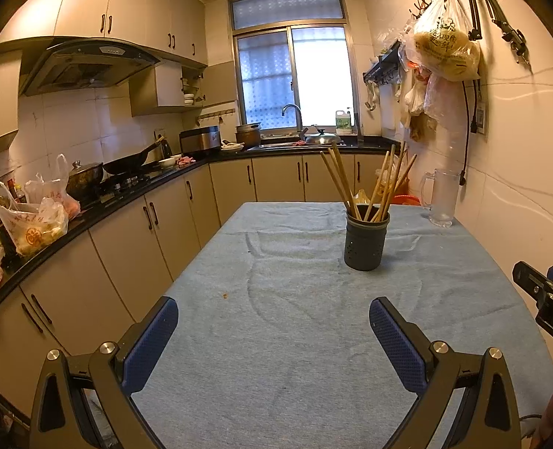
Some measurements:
Seen from the camera, the black counter seen at x=128, y=194 lies at a depth of 90.6 cm.
Looking at the rice cooker seen at x=199, y=139 and the cloth-covered tabletop seen at x=276, y=337, the one further back is the rice cooker.
Comparing the surface at x=337, y=105 and the wok seen at x=128, y=164, the smaller distance from the camera belongs to the wok seen at x=128, y=164.
Of the two, the lidded pot seen at x=86, y=175 and the surface at x=94, y=160, the one nearest the camera is the lidded pot seen at x=86, y=175.
Of the surface at x=294, y=93 and the surface at x=350, y=401, the one nearer the lens is the surface at x=350, y=401.
